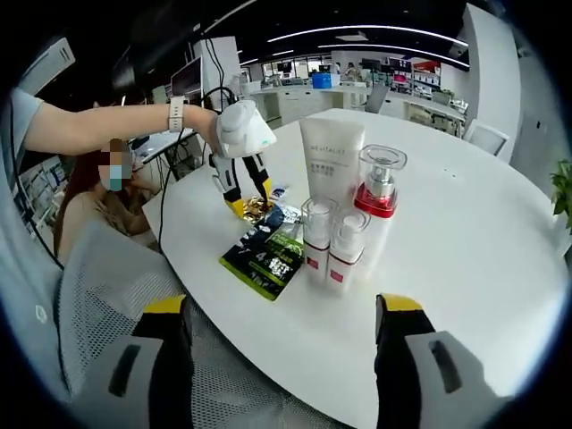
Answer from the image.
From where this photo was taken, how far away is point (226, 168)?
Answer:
27.5cm
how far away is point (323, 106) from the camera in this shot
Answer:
233.5cm
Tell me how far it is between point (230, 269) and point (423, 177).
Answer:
47.3cm
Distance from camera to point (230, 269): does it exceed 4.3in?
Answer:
yes
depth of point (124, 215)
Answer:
59.6cm
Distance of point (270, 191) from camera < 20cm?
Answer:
no
